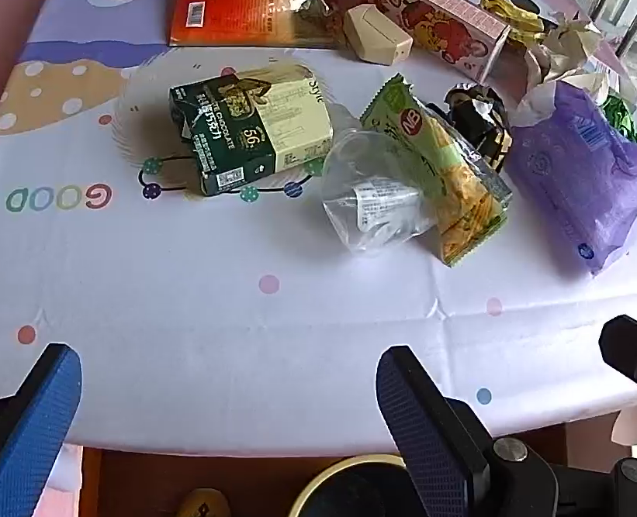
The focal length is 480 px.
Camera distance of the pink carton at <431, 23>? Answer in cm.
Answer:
38.0
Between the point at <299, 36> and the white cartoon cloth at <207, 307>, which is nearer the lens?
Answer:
white cartoon cloth at <207, 307>
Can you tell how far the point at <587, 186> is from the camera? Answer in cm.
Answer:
30.3
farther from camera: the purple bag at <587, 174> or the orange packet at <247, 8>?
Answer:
orange packet
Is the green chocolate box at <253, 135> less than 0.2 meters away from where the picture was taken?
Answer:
no
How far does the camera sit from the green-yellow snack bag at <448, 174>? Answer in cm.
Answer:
28.7
